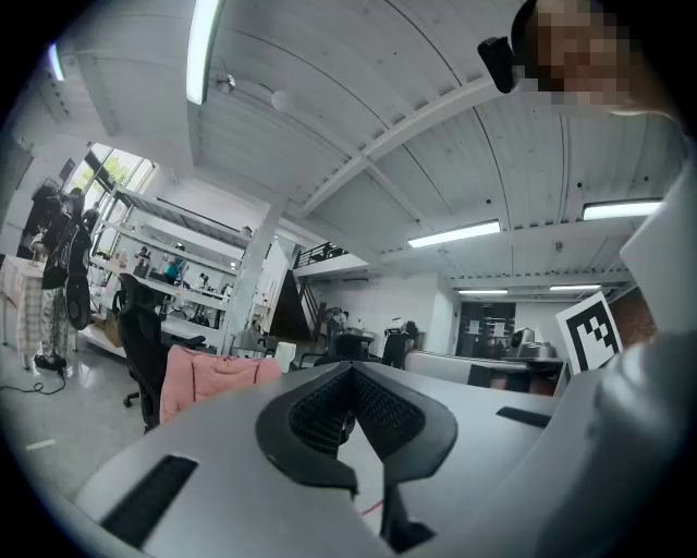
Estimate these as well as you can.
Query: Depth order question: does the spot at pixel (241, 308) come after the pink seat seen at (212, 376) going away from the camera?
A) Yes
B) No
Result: A
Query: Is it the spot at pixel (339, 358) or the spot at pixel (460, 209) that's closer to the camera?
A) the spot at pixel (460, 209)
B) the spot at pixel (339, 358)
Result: B
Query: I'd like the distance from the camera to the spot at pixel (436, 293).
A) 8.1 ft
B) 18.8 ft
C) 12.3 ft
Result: C
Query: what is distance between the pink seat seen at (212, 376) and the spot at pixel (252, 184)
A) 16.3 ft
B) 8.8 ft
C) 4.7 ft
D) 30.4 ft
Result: B
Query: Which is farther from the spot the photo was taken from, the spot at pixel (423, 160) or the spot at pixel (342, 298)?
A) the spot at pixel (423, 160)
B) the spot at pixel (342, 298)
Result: B
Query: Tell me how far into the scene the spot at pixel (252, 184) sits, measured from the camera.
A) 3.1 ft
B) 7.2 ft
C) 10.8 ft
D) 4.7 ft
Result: B
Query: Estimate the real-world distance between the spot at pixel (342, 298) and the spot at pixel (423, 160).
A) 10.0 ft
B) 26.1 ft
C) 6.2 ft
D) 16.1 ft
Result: D
